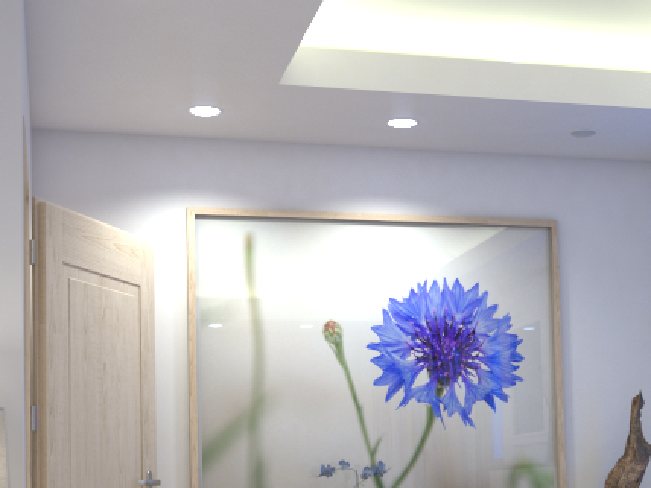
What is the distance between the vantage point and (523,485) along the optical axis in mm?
5966

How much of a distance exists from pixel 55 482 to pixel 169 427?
974 mm

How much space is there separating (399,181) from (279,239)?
62 centimetres

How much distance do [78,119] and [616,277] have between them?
2.49 metres

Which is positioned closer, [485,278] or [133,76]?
[133,76]

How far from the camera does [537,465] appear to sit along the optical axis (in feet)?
19.7

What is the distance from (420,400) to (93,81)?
1941 millimetres

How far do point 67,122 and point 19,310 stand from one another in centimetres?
223

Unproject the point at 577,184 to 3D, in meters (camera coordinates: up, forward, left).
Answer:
(0.28, 6.29, -1.18)

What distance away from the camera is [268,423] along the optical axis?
5799 millimetres

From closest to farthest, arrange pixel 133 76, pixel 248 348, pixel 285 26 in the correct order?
pixel 285 26, pixel 133 76, pixel 248 348

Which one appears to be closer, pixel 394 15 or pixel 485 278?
pixel 394 15

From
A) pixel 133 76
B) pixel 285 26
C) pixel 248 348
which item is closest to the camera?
pixel 285 26

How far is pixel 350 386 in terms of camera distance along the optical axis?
590 centimetres

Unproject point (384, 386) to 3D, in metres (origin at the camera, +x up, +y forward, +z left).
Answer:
(-0.63, 5.93, -0.25)

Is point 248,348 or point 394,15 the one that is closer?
point 394,15

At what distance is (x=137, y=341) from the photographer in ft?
18.1

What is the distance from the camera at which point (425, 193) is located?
614 cm

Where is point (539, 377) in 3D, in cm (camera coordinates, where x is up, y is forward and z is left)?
(-61, 607, -97)

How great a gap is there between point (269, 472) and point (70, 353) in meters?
1.17

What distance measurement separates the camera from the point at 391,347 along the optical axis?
235 inches

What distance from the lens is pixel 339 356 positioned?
5913 mm

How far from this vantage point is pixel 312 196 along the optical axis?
6031 mm
